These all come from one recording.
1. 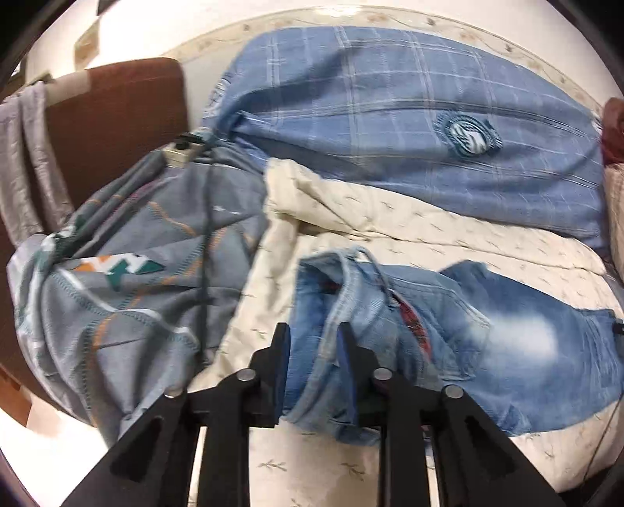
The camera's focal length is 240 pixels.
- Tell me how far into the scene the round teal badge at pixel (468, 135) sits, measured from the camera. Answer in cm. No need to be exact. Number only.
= 35
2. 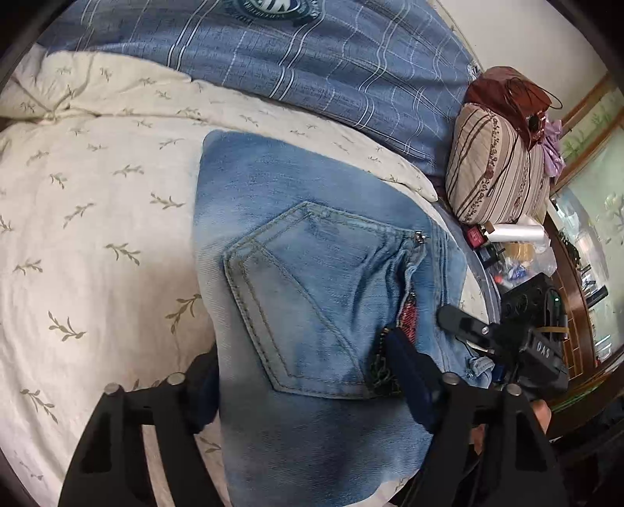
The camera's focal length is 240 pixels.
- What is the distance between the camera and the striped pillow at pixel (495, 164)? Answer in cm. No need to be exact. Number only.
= 39
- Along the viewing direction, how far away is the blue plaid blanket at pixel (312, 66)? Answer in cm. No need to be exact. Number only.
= 28
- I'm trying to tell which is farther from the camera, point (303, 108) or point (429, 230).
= point (303, 108)
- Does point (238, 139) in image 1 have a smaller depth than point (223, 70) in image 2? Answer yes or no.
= No
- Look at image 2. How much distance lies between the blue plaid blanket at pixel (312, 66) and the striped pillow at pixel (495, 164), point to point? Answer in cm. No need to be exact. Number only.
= 45
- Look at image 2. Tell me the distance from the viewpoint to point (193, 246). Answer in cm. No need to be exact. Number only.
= 13
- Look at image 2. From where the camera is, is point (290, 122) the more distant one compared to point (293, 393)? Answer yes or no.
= Yes
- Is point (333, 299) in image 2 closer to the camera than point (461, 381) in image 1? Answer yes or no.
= Yes
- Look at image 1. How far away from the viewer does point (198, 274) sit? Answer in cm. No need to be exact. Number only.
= 26
